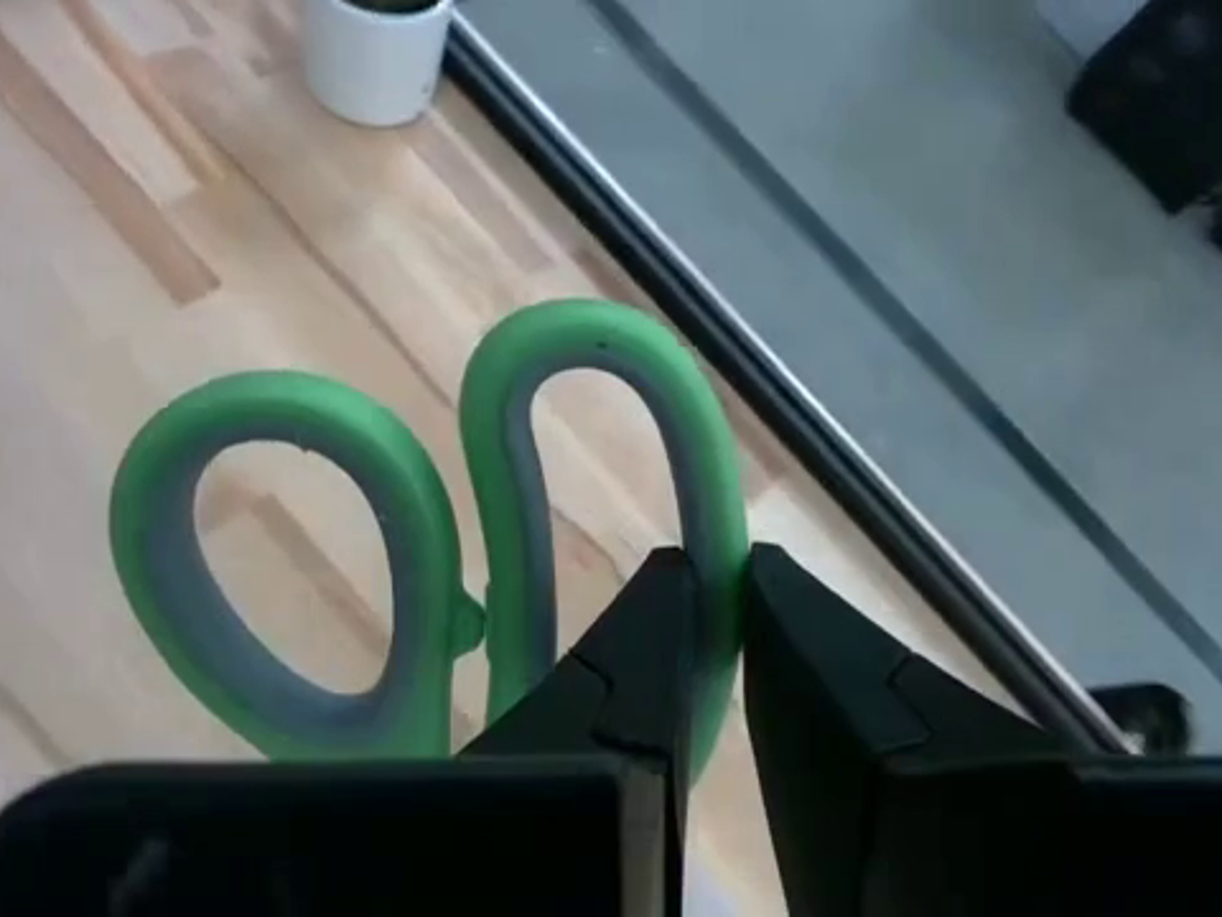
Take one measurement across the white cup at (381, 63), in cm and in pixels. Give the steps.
True size ≈ 7.1 cm
Edges: (304, 63), (439, 63)
Size in pixels = 439 - 304 = 135 px
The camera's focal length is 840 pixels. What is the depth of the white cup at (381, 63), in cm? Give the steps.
Distance = focal length × true size / size in pixels = 840 × 7.1 / 135 = 44.2 cm
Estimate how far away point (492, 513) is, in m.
0.106
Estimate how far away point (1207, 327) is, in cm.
229.3
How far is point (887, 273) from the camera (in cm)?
190.8
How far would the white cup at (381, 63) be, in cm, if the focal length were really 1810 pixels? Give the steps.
Distance = focal length × true size / size in pixels = 1810 × 7.1 / 135 = 95.2 cm
